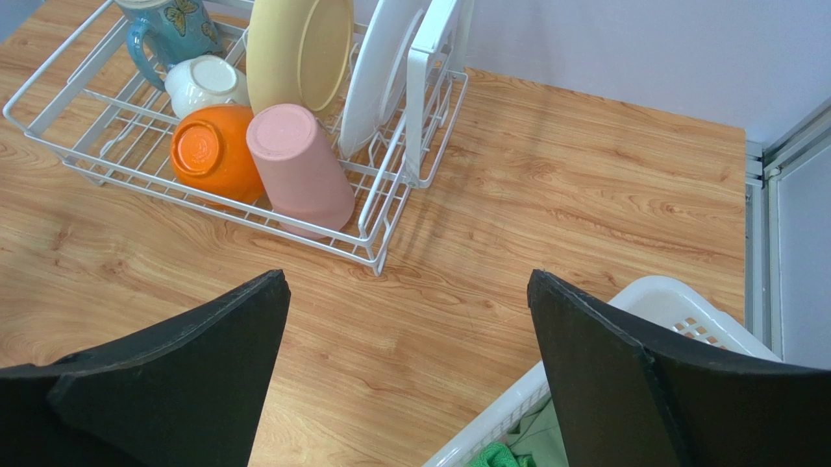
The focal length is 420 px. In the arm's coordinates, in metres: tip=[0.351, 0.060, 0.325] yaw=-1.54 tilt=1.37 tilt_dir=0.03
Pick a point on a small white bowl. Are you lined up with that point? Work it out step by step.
Small white bowl: pixel (206, 83)
Where the gripper would land if lowered vertically: (415, 392)
Error right in the image ≈ -0.234 m
Error up in the image ≈ 0.316 m
Image right, in the arm's axes = (cos(yaw), sin(yaw)) = (cos(-1.54), sin(-1.54)) = (0.031, -1.000)
Image up, in the arm's axes = (-sin(yaw), cos(yaw)) = (1.000, 0.031)
Move = error right * image right + error up * image up = -0.234 * (0.031, -1.000) + 0.316 * (1.000, 0.031) = (0.309, 0.244) m
Goal = tip + move = (0.351, 0.060) + (0.309, 0.244) = (0.660, 0.304) m
Length of the move = sqrt(0.309^2 + 0.244^2) = 0.394 m
Lined up (within 0.02 m)? 0.394 >= 0.02, so no
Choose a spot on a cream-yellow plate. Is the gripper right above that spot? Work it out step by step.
Cream-yellow plate: pixel (298, 28)
Where the gripper would land if lowered vertically: (415, 392)
Error right in the image ≈ -0.097 m
Error up in the image ≈ 0.270 m
Image right, in the arm's axes = (cos(yaw), sin(yaw)) = (cos(-1.54), sin(-1.54)) = (0.031, -1.000)
Image up, in the arm's axes = (-sin(yaw), cos(yaw)) = (1.000, 0.031)
Move = error right * image right + error up * image up = -0.097 * (0.031, -1.000) + 0.270 * (1.000, 0.031) = (0.267, 0.105) m
Goal = tip + move = (0.351, 0.060) + (0.267, 0.105) = (0.618, 0.165) m
Length of the move = sqrt(0.267^2 + 0.105^2) = 0.287 m
Lined up (within 0.02 m)? 0.287 >= 0.02, so no
